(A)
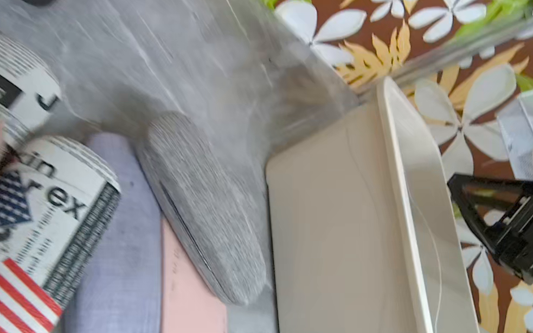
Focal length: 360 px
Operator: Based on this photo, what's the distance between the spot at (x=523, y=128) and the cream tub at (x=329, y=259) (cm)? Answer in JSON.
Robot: {"value_cm": 41.9}
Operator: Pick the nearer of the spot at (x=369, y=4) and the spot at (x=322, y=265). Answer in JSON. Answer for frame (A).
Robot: {"value": "spot at (x=322, y=265)"}
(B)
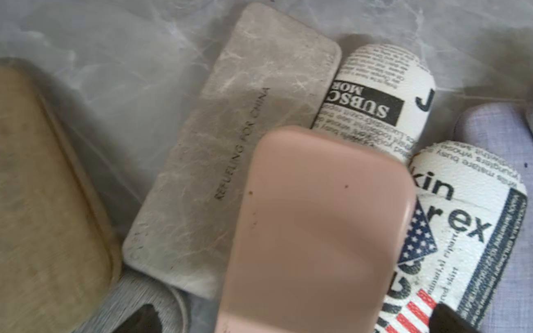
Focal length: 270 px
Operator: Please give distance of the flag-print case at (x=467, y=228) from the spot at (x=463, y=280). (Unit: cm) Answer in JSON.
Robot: {"value_cm": 2.5}
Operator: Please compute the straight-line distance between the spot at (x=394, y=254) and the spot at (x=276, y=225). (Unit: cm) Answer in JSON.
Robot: {"value_cm": 4.9}
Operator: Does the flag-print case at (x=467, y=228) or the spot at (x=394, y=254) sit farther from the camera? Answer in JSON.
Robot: {"value": "flag-print case at (x=467, y=228)"}
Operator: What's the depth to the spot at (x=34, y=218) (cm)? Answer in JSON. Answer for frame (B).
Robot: {"value_cm": 14.1}
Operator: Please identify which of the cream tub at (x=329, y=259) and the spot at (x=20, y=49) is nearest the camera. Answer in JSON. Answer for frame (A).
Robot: {"value": "spot at (x=20, y=49)"}
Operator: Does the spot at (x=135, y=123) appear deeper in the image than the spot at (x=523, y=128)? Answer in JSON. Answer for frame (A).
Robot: {"value": false}
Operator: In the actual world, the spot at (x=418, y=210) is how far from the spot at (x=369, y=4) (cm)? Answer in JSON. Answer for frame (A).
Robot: {"value_cm": 37.1}
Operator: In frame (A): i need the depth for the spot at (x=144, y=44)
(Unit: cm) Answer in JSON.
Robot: {"value_cm": 37.6}
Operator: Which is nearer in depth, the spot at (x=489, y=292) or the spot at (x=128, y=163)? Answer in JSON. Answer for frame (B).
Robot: {"value": "spot at (x=489, y=292)"}
